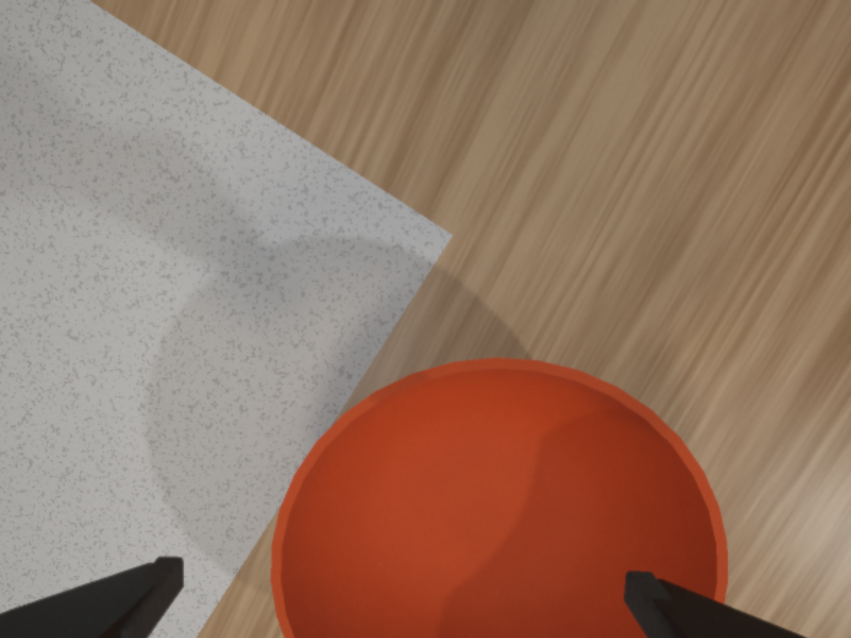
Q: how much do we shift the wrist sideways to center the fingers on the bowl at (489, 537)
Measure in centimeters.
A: 3.0 centimeters to the right
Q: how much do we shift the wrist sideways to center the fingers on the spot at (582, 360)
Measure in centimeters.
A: 6.2 centimeters to the right
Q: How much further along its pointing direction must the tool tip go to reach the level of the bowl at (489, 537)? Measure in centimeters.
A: 8.5 centimeters
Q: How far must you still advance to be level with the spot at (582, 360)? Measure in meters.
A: 0.087 meters
